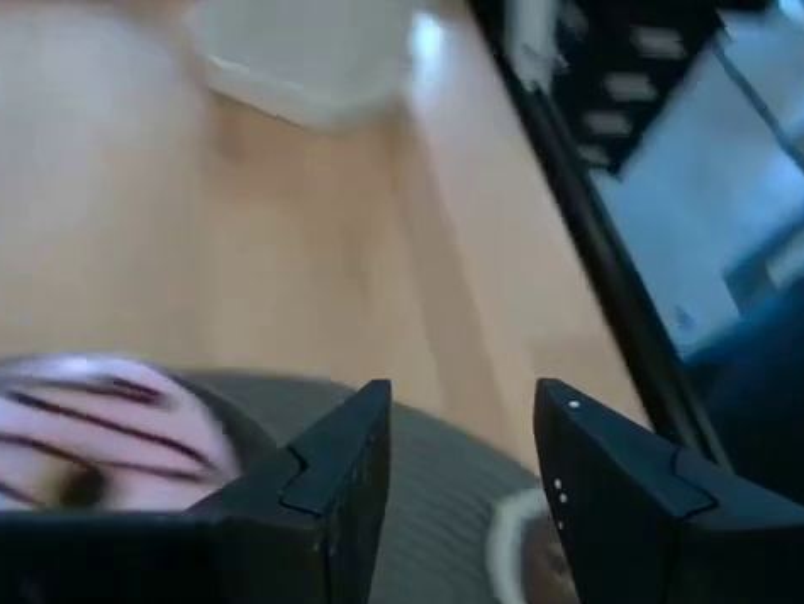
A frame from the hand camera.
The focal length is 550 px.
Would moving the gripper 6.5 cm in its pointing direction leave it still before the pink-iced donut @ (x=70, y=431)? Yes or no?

No.

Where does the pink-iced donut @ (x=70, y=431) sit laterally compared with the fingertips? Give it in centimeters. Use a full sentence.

Laterally, the pink-iced donut @ (x=70, y=431) lies away from the gripper tips by 11 cm to the left.

